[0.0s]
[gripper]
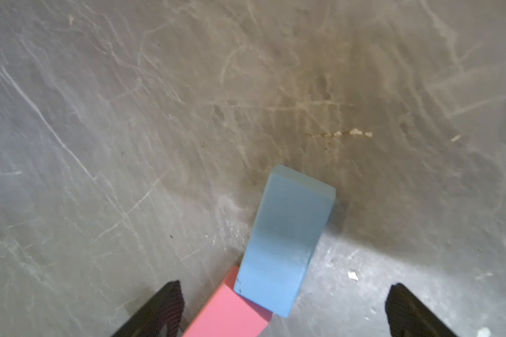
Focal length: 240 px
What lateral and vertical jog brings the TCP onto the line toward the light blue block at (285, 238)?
right: 3mm, up: 11mm

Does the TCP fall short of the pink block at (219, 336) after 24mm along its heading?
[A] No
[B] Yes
A

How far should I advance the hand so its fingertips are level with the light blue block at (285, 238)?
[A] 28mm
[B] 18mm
B

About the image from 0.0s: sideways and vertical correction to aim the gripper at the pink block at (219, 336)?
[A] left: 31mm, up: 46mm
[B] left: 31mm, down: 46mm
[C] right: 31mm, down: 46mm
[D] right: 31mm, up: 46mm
B

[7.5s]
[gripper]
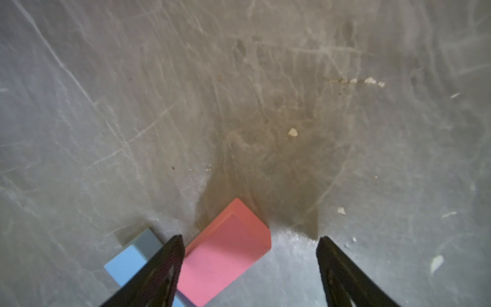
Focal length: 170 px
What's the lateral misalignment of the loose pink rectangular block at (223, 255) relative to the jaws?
left: 13mm

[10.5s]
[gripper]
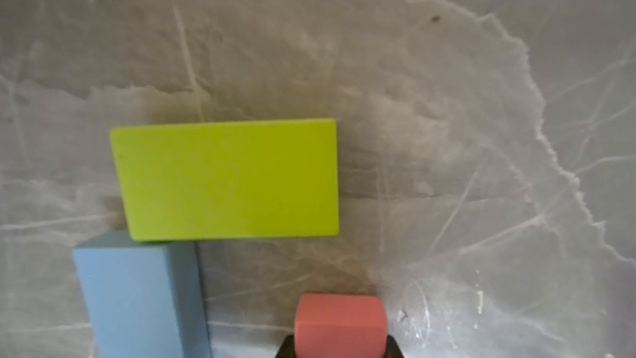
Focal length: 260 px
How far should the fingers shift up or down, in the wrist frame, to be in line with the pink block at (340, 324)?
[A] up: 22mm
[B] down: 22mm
A

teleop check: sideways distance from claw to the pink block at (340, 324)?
right: 2mm

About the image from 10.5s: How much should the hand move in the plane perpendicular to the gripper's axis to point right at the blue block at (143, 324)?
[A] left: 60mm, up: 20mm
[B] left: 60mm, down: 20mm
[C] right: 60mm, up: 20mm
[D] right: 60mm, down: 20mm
A

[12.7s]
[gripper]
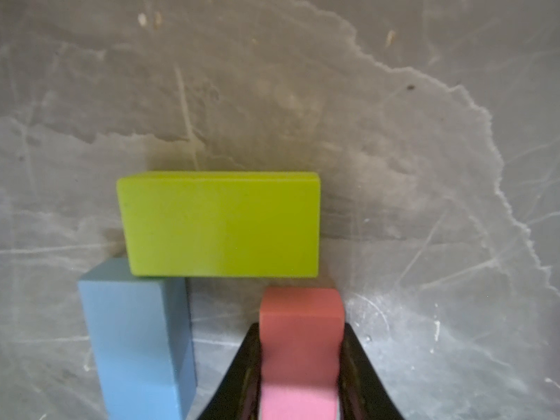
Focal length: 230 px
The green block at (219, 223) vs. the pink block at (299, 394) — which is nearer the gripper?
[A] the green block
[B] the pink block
B

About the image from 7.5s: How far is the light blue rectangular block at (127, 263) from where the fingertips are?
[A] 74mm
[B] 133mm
A

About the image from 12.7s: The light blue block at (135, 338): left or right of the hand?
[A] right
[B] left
B

